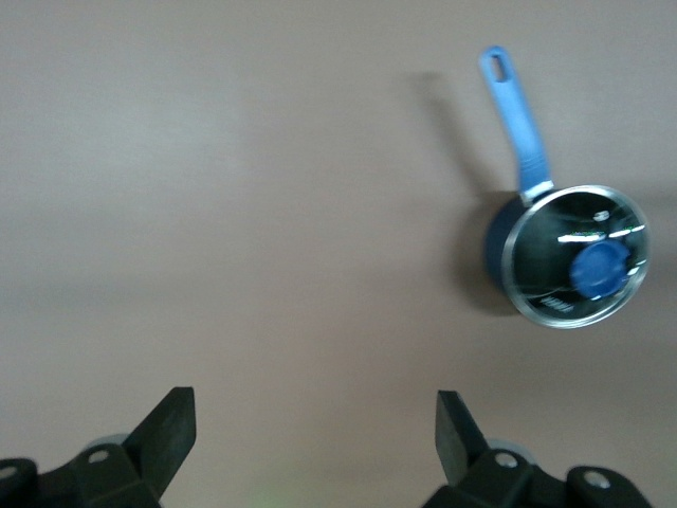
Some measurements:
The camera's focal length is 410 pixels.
> Measure how far the surface at x=586, y=454 and the surface at x=157, y=488 are from each other. [meters]
0.710 m
> What's the distance between the surface at x=500, y=256 and the surface at x=309, y=405? [meters]
0.342 m
> If you measured straight from the surface at x=392, y=115 to the surface at x=109, y=322 with a ruler, what would you get? [meters]
0.476 m
> What's the distance from my viewpoint to the surface at x=392, y=115? [meters]
0.524 m
